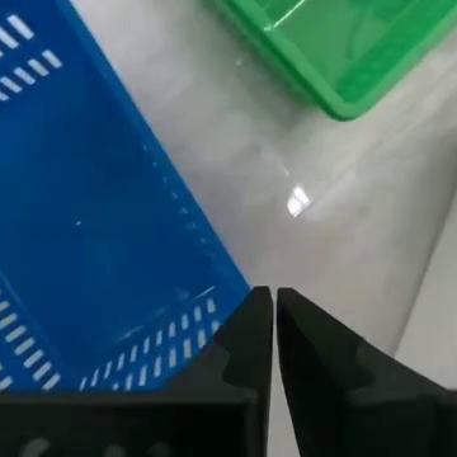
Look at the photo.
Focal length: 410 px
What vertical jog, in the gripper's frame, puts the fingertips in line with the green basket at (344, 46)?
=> The green basket at (344, 46) is 7.4 cm up.
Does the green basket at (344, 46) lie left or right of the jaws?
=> Right, that's it.
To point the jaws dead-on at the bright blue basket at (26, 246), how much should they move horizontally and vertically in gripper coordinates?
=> Move the gripper 12.1 cm to the left and 2.5 cm down.
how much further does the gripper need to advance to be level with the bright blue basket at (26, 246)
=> 10.1 cm along the approach axis.
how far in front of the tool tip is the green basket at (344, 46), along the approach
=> 13.4 cm more.
